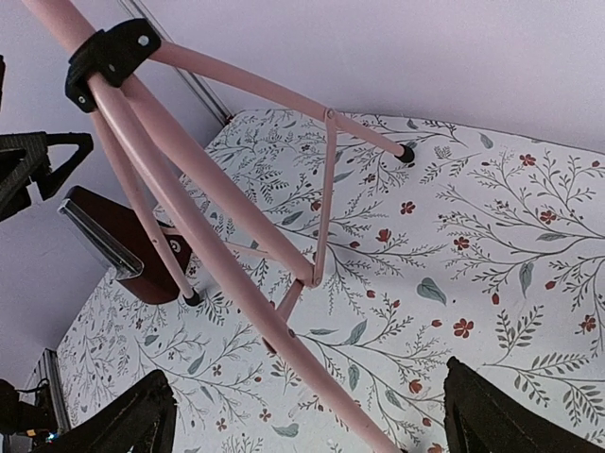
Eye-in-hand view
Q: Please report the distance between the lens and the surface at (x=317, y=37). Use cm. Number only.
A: 39.1
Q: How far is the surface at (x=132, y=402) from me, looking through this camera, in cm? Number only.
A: 7.0
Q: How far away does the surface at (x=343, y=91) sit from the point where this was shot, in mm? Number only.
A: 460
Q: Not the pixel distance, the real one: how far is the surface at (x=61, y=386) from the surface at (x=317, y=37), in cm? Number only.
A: 75.6
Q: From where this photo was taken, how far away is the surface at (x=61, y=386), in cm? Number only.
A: 44.9
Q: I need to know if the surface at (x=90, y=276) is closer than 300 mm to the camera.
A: no
